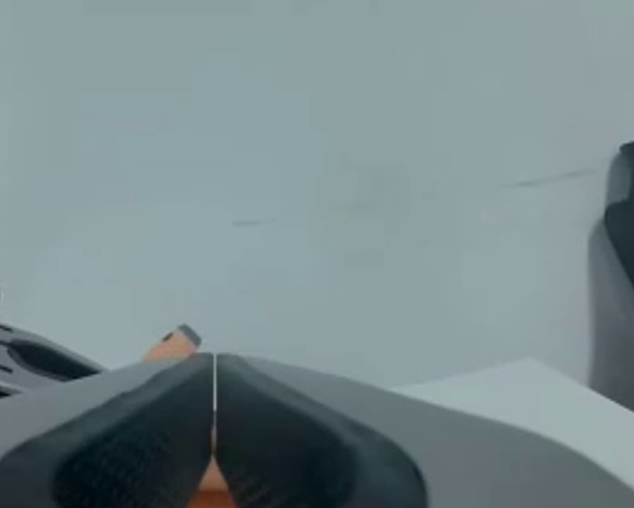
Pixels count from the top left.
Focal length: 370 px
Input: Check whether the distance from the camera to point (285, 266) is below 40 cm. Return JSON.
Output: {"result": false}
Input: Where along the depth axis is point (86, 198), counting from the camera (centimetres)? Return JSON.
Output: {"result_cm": 78.9}
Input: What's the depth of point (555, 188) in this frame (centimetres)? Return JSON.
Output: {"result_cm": 94.0}
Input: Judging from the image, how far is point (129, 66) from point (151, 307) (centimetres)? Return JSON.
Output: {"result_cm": 62.0}
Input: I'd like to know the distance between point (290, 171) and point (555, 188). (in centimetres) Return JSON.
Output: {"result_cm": 71.0}
